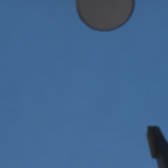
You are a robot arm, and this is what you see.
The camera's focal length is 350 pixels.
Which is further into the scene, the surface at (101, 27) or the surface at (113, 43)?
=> surface at (113, 43)
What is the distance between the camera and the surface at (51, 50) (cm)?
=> 56.2
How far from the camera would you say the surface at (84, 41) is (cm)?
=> 55.6
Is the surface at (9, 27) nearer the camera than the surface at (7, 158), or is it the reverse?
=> surface at (9, 27)
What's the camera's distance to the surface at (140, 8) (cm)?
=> 52.8
